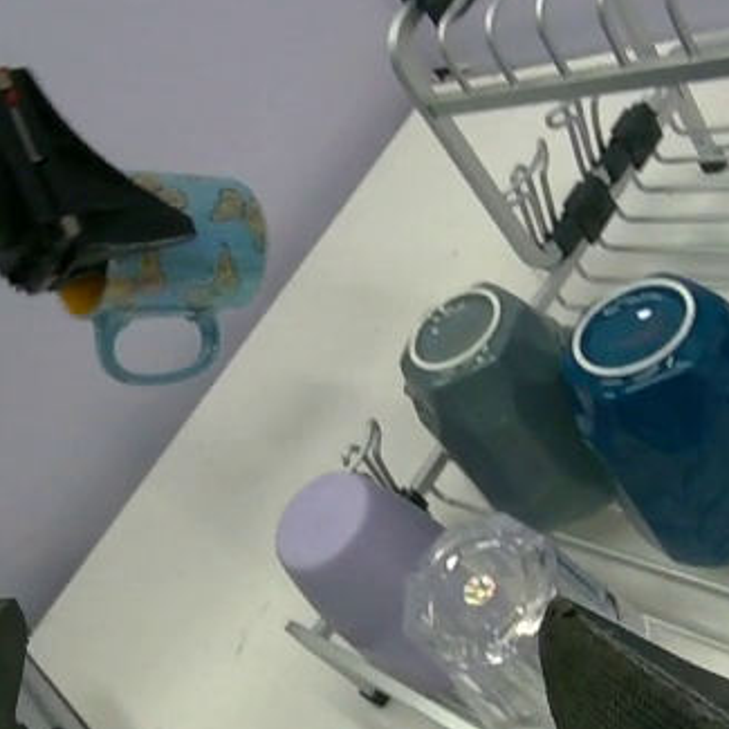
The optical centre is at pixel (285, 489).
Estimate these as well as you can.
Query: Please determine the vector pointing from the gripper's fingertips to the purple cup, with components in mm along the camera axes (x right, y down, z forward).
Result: (30, 2, 225)
